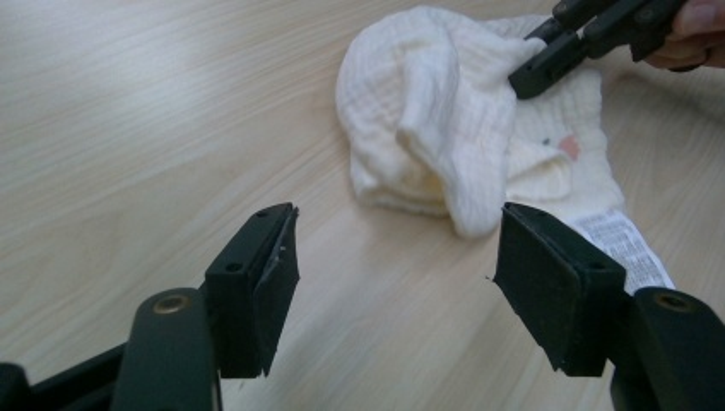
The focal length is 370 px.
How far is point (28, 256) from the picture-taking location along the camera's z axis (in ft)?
0.485

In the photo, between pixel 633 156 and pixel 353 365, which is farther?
pixel 633 156

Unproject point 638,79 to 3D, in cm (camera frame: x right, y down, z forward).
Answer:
(21.3, -9.8, 28.5)

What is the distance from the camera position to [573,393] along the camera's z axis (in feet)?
0.493

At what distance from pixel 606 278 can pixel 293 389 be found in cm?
11.2

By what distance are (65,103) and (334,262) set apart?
0.541ft

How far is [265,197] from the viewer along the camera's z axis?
7.05 inches

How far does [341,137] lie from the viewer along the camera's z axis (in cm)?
20.8

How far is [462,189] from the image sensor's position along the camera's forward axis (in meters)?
0.183

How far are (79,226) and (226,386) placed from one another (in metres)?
0.094

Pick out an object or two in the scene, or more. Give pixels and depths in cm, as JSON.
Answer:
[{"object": "cloth", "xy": [445, 110], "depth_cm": 18.5}]

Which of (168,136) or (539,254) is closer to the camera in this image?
(539,254)

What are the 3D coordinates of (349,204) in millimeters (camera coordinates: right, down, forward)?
(-6, -1, 184)

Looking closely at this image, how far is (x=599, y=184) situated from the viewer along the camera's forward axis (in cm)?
21.4

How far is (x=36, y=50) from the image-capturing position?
210 millimetres

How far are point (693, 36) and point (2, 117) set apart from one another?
375 millimetres

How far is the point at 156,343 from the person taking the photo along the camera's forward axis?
57mm

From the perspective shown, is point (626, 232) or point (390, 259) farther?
point (626, 232)
